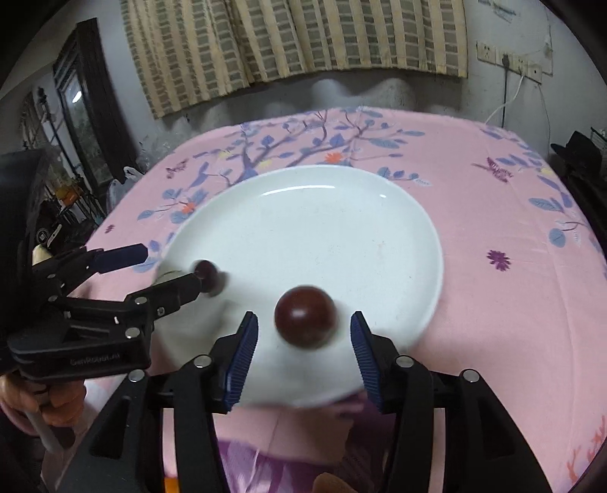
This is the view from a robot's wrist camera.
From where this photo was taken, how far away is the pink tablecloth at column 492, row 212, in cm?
around 20.3 cm
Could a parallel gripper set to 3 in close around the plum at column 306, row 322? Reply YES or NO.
YES
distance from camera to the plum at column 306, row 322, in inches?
around 5.4 in
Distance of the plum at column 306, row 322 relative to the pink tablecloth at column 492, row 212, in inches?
around 9.6 in
